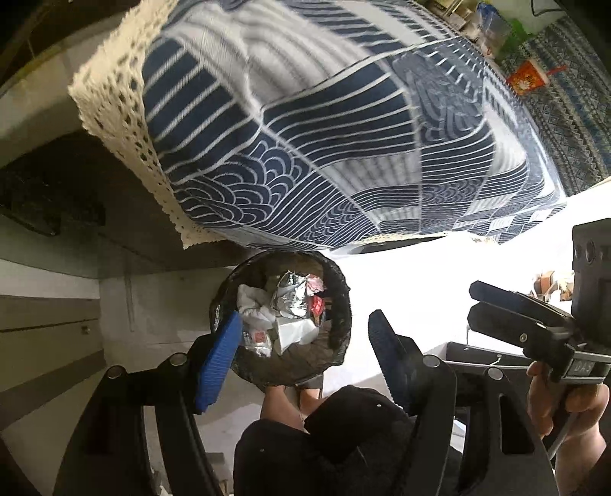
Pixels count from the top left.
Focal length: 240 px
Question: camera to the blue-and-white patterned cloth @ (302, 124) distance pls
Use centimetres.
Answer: about 10.7 centimetres

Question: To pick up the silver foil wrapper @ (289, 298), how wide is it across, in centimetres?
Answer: about 6.0 centimetres

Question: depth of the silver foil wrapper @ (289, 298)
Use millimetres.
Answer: about 413 millimetres

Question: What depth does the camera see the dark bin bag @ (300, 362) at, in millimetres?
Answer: about 421 millimetres

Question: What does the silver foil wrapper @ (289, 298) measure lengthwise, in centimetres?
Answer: about 8.6 centimetres

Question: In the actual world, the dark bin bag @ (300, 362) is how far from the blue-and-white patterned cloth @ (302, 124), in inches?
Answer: about 16.4 inches

